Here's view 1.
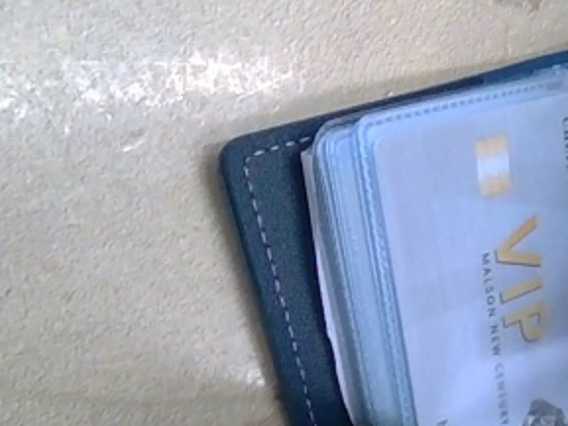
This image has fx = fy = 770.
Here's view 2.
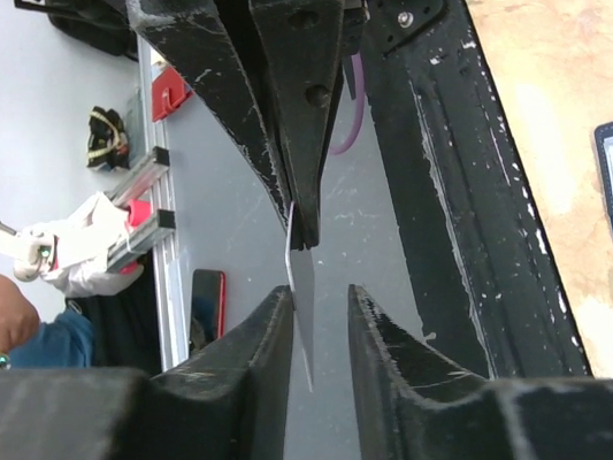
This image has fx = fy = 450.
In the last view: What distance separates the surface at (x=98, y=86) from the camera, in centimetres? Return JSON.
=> {"answer_cm": 261.6}
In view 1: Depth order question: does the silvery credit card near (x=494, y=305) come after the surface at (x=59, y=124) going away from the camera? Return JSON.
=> {"answer": true}
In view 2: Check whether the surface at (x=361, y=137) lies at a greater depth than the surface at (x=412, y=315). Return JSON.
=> {"answer": true}
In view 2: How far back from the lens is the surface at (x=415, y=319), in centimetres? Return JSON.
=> {"answer_cm": 36.8}
